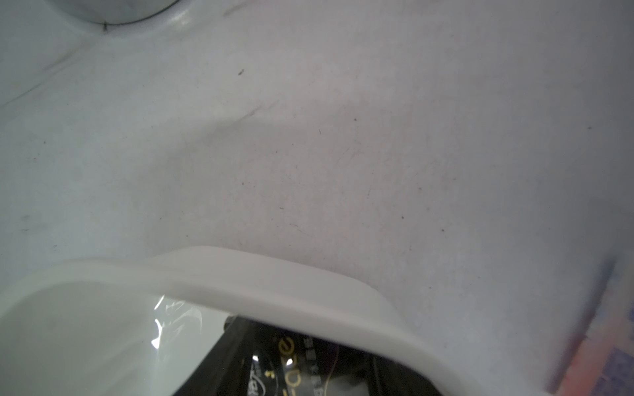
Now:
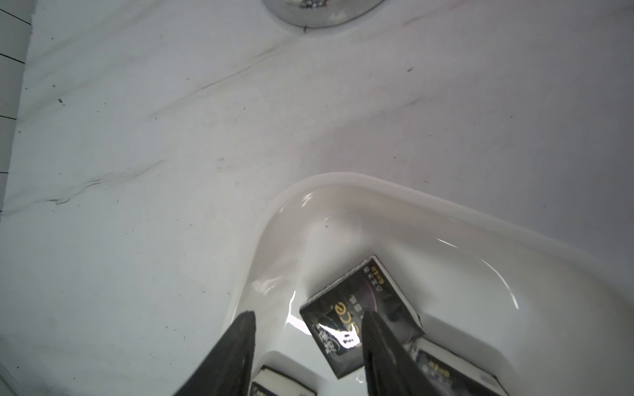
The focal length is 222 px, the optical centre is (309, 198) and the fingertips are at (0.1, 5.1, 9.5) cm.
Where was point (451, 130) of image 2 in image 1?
[299, 143]
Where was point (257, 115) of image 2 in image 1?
[62, 150]
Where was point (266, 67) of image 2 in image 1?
[63, 83]
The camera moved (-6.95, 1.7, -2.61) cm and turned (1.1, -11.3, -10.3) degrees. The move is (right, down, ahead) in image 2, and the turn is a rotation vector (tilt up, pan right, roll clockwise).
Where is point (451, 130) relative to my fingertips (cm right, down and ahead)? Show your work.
Match in image 1: (299, 143)
Lens distortion: small
Without the rotation = (299, 143) rotated by (-1.1, 11.3, 10.3) degrees = (353, 150)
Disparity in x = 353 - 451 = -98 px
Pixels from centre = 353 - 309 = 44 px
Depth = (focal length * move right - pixels from centre * move ahead) / disparity = (222 * (-6.95) - 44 * (-2.61)) / (-98) = (-1542.9 - (-114.84)) / (-98) = -1428.06 / (-98) = 14.6 cm
Right of the camera ≈ 9.4 cm
Down from the camera ≈ -4.1 cm
From the fingertips = (right, down, depth) - fingertips = (9.4, -4.1, 14.6) - (0.1, 5.1, 9.5) = (9.3, -9.2, 5.1) cm
Would closing now pinch that exact spot? no
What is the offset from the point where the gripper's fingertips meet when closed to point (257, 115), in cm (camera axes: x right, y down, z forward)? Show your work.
Match in image 1: (62, 150)
Lens distortion: small
Without the rotation = (62, 150) rotated by (-1.1, 11.3, 10.3) degrees = (153, 129)
Disparity in x = 153 - 257 = -104 px
Pixels from centre = 153 - 309 = -156 px
Depth = (focal length * move right - pixels from centre * move ahead) / disparity = (222 * (-6.95) - (-156) * (-2.61)) / (-104) = (-1542.9 - 407.16) / (-104) = -1950.06 / (-104) = 18.8 cm
Right of the camera ≈ -4.5 cm
Down from the camera ≈ -6.5 cm
From the fingertips = (right, down, depth) - fingertips = (-4.5, -6.5, 18.8) - (0.1, 5.1, 9.5) = (-4.6, -11.6, 9.3) cm
Would closing now pinch that exact spot? no
